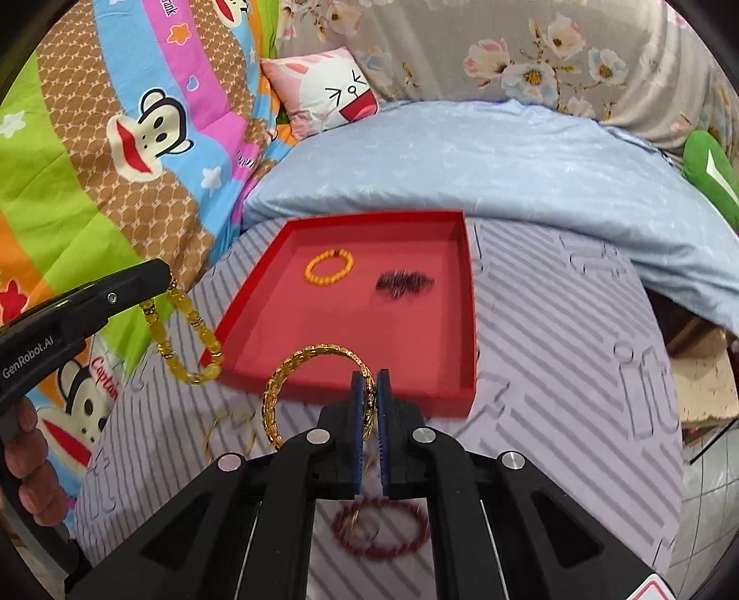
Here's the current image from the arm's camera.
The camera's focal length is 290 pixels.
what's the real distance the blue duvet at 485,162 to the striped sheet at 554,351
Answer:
approx. 15.5 inches
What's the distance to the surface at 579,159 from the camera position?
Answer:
approx. 18.0 inches
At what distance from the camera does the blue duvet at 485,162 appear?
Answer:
approx. 18.0 inches
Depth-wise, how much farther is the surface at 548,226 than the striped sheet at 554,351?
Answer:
approx. 4.9 inches
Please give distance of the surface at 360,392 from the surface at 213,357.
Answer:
approx. 4.7 inches
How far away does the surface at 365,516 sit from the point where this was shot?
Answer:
approx. 6.9 inches
